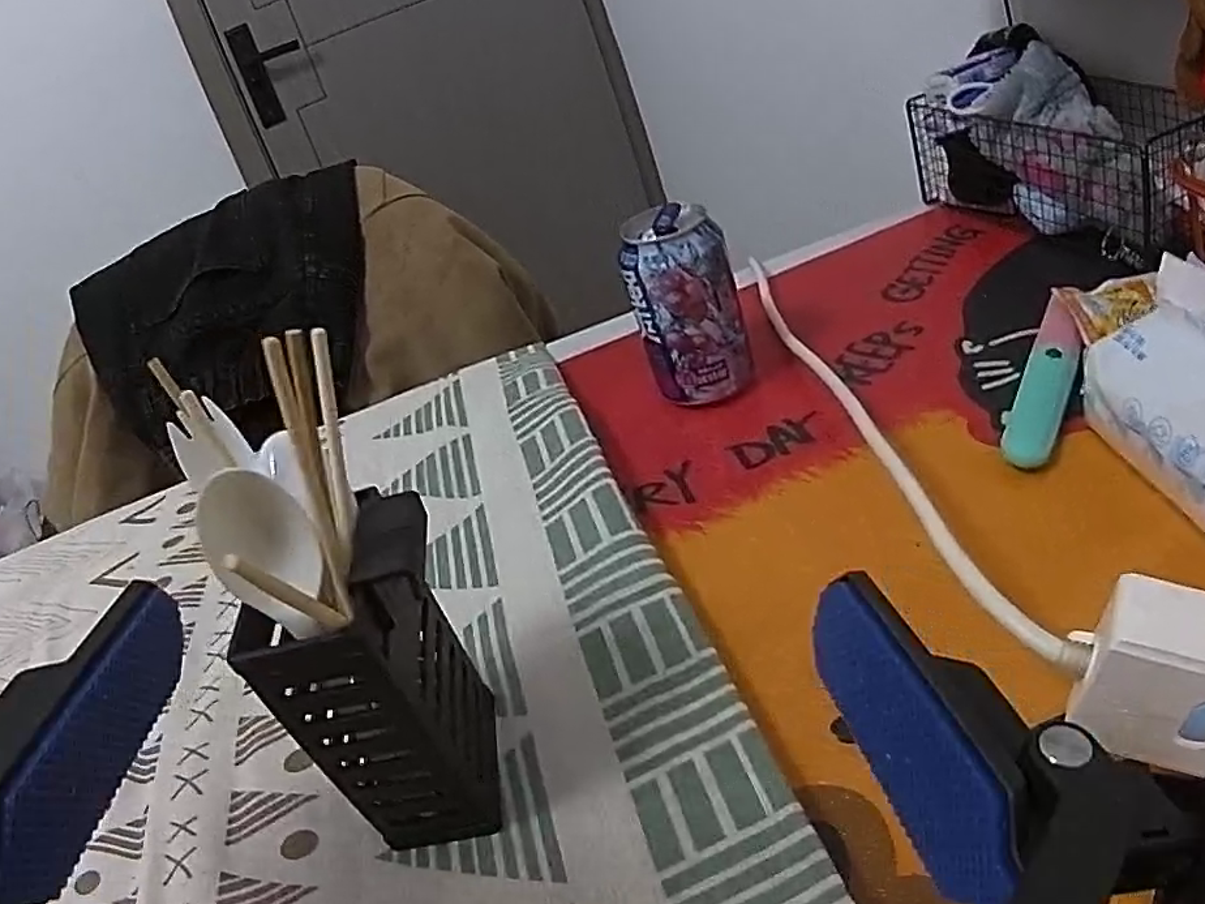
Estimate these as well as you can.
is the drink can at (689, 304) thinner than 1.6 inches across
No.
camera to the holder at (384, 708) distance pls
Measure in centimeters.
Approx. 23.2 centimeters.
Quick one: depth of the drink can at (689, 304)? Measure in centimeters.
Approx. 44.7 centimeters.
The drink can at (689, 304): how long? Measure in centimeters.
Approx. 12.4 centimeters.
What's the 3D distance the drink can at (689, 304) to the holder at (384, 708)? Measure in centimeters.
Approx. 29.4 centimeters.
